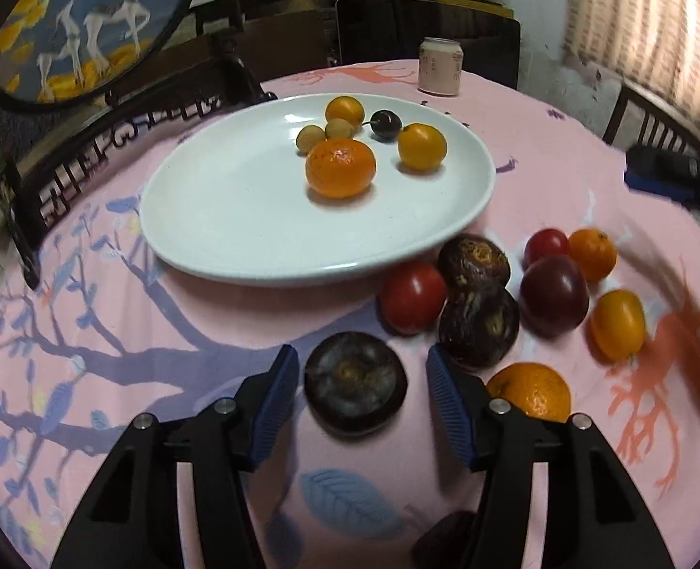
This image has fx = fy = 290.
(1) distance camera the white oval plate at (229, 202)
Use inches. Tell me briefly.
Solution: Somewhere near 7.7 inches.
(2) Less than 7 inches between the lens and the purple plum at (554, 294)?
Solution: yes
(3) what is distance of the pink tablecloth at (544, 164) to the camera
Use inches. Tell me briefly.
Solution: 9.0 inches from the camera.
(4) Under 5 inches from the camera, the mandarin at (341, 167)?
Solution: no
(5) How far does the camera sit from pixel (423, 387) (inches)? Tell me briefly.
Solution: 4.7 inches from the camera.
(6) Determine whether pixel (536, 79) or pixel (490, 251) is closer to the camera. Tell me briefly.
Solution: Pixel (490, 251) is the nearer one.
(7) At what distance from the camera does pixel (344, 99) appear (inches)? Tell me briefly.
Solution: The depth is 9.2 inches.
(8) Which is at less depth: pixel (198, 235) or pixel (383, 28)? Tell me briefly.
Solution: Pixel (198, 235) is in front.
